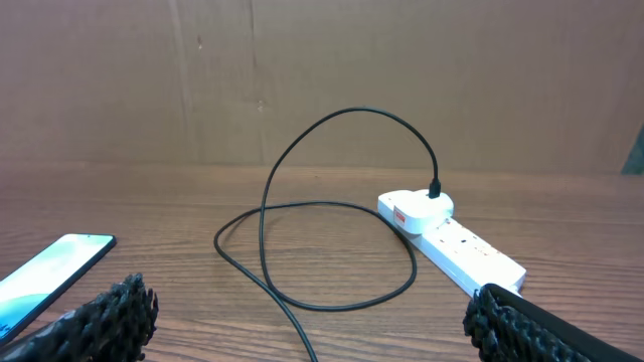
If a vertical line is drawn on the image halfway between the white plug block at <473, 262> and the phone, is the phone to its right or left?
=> left
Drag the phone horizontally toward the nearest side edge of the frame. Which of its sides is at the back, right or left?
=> right
